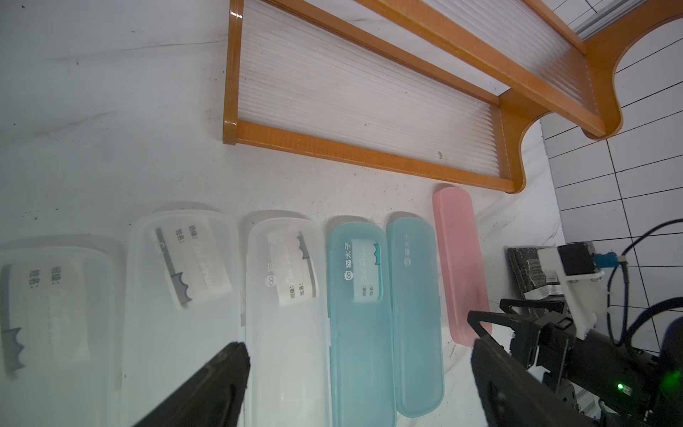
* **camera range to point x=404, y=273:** 12 inches
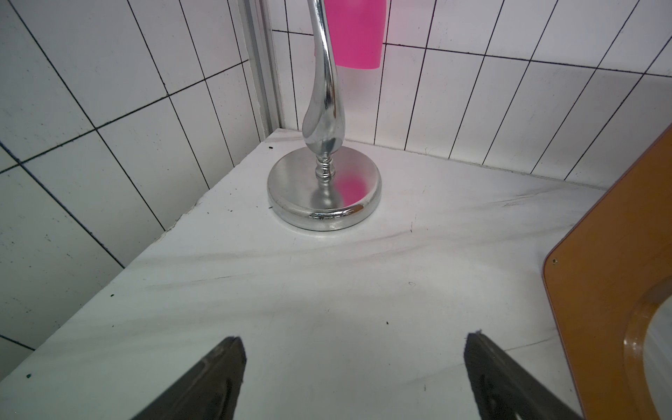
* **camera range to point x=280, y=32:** 15 inches
